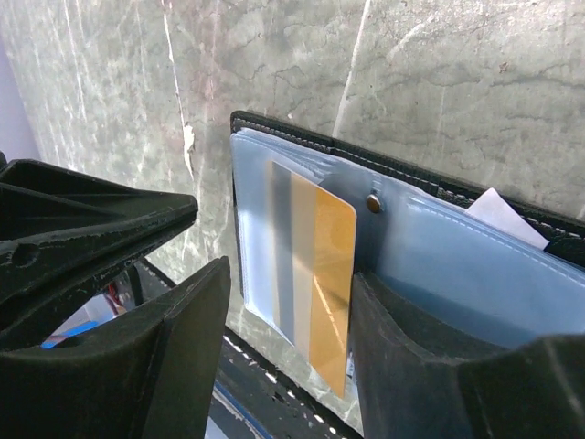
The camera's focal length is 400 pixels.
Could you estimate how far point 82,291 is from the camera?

162 mm

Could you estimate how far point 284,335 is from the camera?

186 mm

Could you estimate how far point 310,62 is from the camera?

138 mm

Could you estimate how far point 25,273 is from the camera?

137 mm

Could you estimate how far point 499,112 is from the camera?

96 mm

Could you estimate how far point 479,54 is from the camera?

95 mm

